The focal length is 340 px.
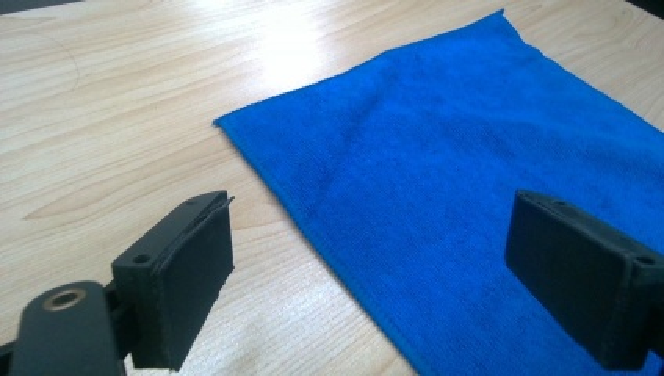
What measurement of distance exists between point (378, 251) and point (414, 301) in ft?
0.10

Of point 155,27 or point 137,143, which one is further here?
point 155,27

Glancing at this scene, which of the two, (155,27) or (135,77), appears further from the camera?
(155,27)

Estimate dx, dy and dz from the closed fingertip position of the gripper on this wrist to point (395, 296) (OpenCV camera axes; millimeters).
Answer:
(22, 47, 55)

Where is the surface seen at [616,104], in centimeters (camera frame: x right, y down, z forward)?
(24.6, -7.3, 29.2)

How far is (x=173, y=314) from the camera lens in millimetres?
68

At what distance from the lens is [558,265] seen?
79 mm

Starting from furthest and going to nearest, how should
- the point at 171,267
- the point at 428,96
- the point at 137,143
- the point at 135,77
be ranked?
the point at 428,96, the point at 135,77, the point at 137,143, the point at 171,267

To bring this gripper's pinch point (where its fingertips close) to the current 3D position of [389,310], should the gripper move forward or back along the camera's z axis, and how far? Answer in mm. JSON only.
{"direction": "forward", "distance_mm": 51}

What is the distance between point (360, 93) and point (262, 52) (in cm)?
8.5

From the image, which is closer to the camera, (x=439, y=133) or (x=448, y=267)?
(x=448, y=267)

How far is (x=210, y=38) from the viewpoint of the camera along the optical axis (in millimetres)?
264

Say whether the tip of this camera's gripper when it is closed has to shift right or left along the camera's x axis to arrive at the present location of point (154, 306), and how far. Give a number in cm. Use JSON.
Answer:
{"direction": "left", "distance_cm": 4.3}

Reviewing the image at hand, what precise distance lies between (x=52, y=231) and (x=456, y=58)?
30.8 cm

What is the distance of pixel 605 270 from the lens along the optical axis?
67 millimetres

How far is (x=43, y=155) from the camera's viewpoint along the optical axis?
7.27 inches

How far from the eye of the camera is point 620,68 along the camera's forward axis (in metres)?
0.33

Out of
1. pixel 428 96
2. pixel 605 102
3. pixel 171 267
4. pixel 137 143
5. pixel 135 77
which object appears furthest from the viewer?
pixel 605 102

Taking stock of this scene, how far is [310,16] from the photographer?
30.2 centimetres

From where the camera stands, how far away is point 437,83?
27.1cm

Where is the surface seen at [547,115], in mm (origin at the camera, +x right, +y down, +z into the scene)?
(171, -58, 269)

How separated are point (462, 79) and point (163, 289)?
0.28 metres

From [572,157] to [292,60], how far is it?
21.9 cm

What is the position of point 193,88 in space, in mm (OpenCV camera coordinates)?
(-95, -68, 230)

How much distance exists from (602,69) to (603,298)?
360 millimetres

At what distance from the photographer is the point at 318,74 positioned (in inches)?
10.17

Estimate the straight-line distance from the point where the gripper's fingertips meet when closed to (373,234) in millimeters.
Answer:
76
